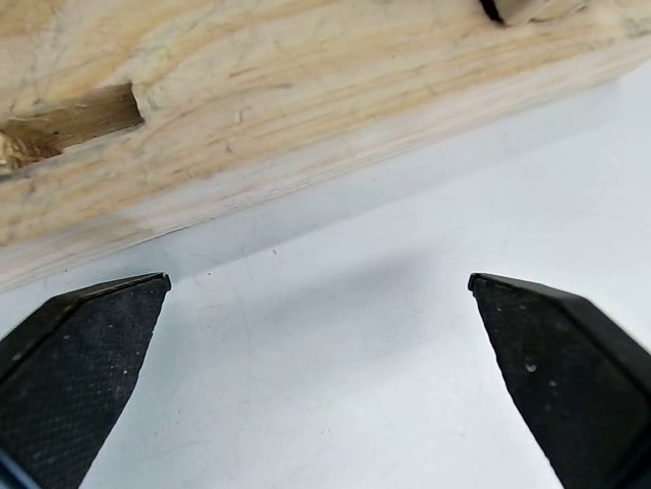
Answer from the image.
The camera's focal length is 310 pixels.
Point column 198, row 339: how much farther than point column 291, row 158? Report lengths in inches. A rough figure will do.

1 in

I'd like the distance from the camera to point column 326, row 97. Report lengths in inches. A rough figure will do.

3 in

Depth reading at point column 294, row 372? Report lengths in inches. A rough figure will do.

4 in

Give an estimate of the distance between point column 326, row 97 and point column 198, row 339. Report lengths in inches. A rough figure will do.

3 in

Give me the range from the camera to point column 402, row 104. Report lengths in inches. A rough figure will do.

3 in

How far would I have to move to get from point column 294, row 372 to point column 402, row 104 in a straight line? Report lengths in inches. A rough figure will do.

3 in

